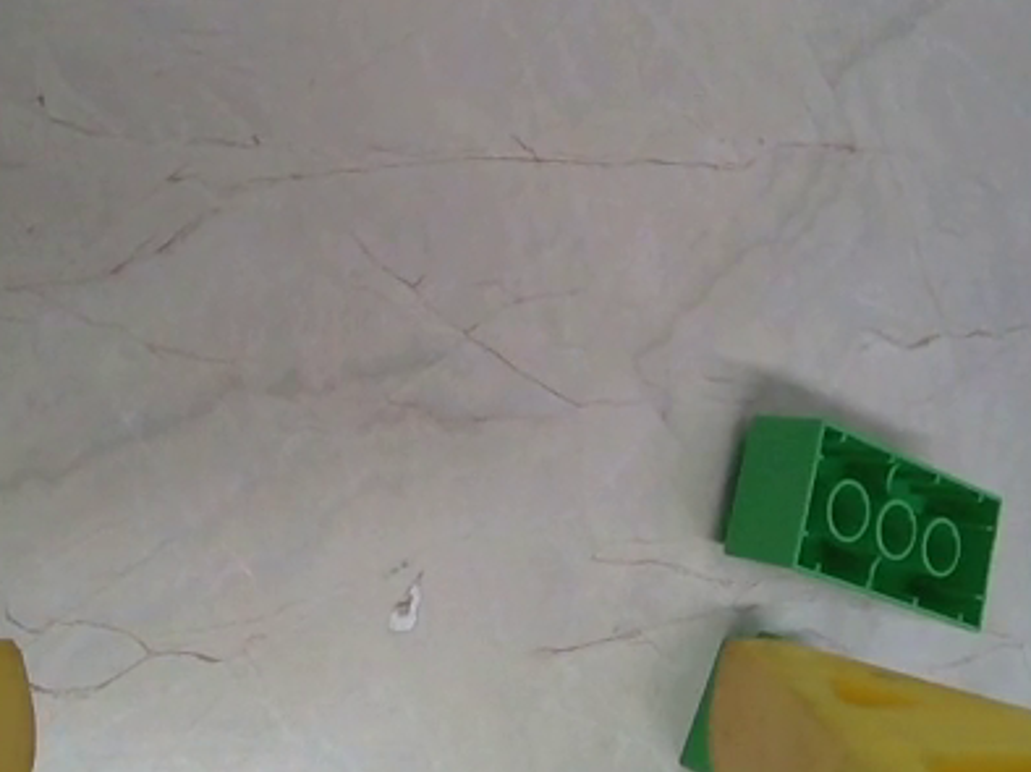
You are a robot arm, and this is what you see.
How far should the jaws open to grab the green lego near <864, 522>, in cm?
3.1
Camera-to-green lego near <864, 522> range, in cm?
21.8
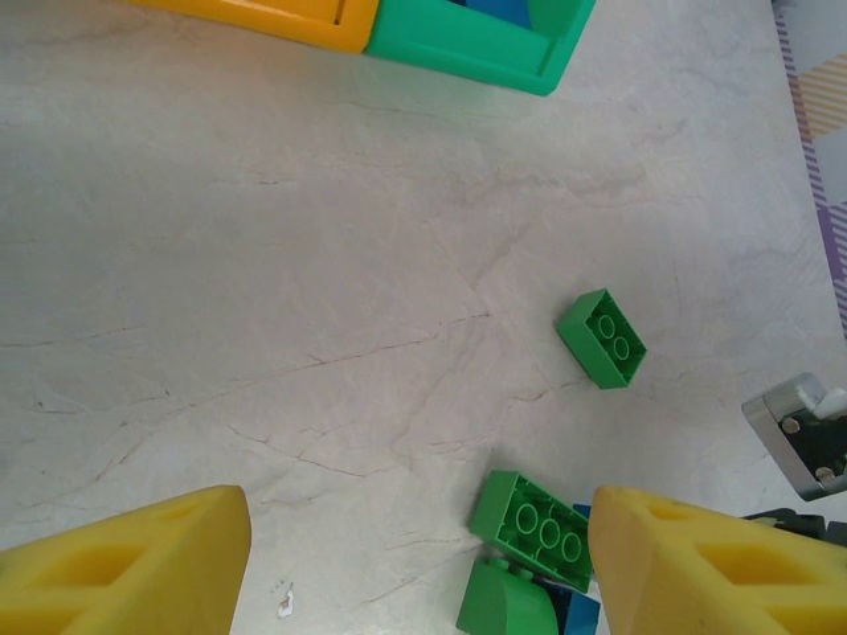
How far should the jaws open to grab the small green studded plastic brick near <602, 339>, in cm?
3.8
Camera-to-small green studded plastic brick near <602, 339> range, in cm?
28.9
